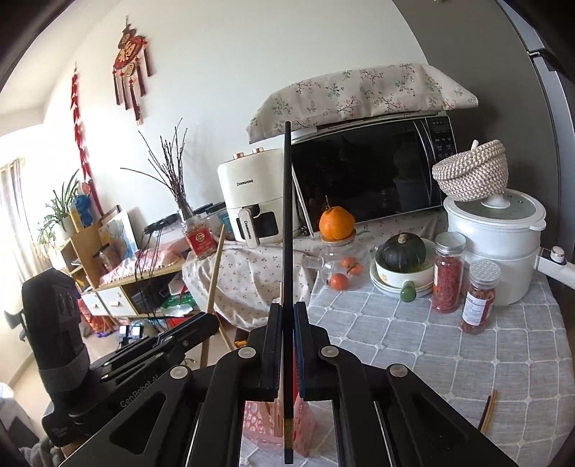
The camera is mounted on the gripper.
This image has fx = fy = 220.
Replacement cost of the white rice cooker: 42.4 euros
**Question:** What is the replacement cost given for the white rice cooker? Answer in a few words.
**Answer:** 42.4 euros

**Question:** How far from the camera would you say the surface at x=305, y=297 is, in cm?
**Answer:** 65.6

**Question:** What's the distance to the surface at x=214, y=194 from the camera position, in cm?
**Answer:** 94.1

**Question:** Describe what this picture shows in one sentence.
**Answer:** A black robot gripper is in front of a grey checked table that holds a cloth-topped microwave, lidded jars, a white pot with a woven basket on it, and small pumpkins, with a white room behind.

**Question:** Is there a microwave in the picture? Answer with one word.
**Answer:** Yes

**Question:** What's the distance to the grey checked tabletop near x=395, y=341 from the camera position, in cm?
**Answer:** 33.3

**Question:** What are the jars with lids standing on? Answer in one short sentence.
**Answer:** They are standing on a table with a grey checked covering.

